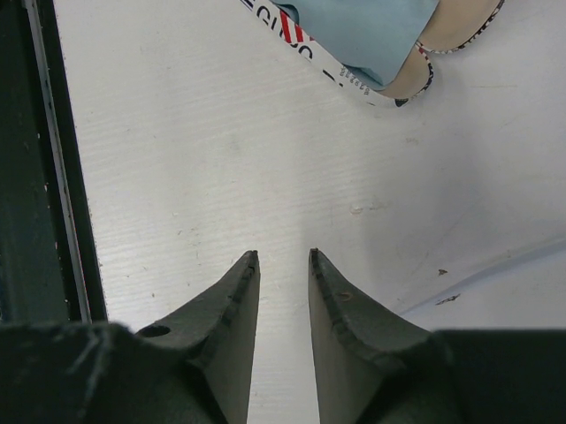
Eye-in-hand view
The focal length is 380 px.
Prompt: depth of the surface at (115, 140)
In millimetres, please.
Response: 265 mm

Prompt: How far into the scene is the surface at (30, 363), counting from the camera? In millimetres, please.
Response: 30 mm

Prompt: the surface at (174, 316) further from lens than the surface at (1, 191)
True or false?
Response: false

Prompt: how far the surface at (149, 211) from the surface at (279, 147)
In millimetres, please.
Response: 102 mm

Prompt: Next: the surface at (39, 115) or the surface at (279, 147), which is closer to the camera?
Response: the surface at (279, 147)

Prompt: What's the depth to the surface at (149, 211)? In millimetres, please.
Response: 262 mm

